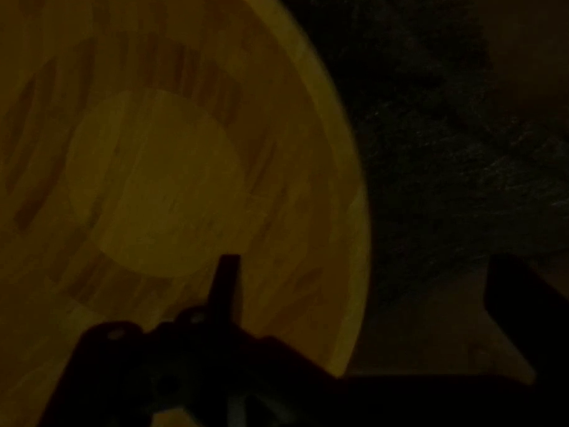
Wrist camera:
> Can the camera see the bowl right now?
Yes.
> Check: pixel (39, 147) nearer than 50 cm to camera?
Yes.
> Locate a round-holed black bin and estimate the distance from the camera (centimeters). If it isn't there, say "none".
none
